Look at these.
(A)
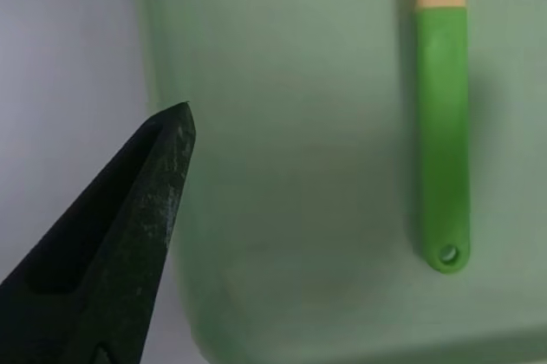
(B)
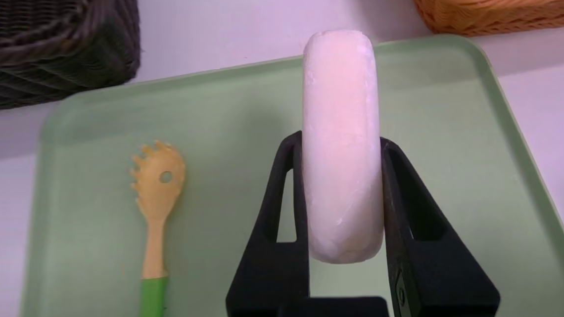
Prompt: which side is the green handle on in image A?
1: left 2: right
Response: 2

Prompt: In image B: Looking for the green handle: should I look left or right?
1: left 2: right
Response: 1

